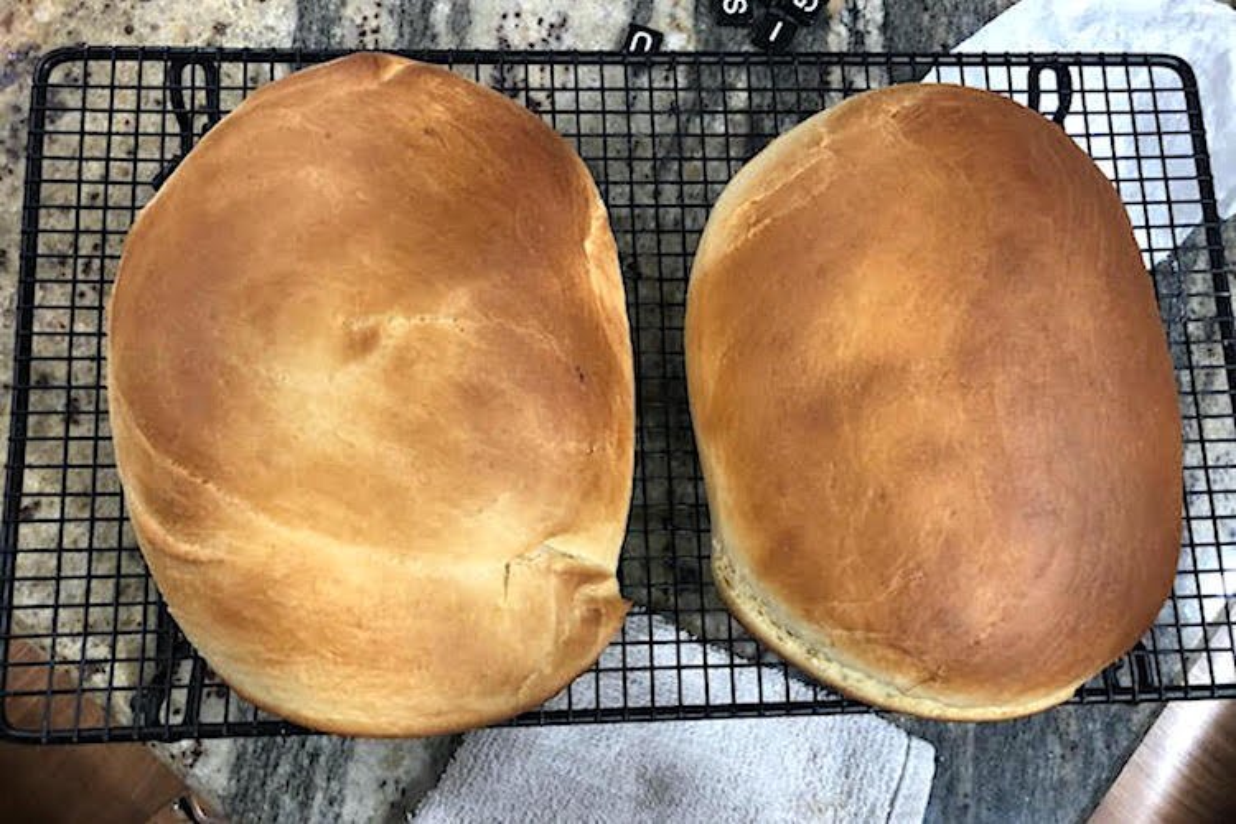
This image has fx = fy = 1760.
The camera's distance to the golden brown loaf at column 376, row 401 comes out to 0.58 m.
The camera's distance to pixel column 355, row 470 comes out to 0.57 m.
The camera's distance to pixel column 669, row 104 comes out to 0.78 m.
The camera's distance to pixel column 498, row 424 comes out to 0.58 m.
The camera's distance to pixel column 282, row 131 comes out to 0.60 m.
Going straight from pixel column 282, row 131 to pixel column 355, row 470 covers 0.12 m.
